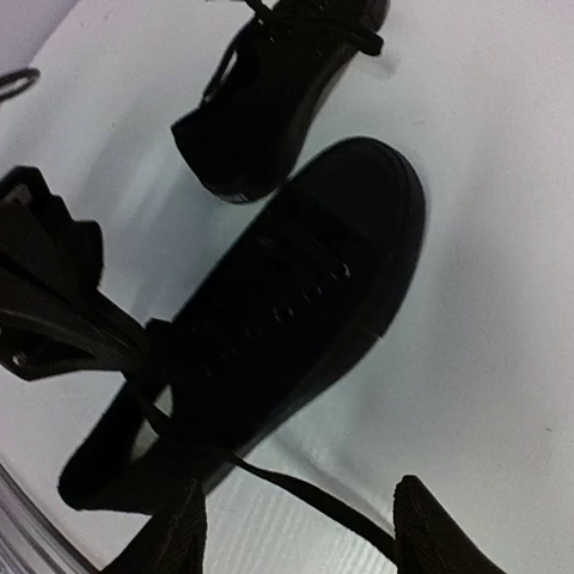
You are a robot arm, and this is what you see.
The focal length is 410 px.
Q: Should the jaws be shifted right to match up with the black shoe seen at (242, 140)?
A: nope
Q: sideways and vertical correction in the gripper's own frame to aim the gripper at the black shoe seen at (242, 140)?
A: left by 3.6 centimeters, up by 6.3 centimeters
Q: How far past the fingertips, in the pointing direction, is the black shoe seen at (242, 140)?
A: ~17.8 centimeters
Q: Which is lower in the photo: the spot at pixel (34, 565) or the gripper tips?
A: the spot at pixel (34, 565)
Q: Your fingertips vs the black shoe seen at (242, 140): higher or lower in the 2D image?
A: lower
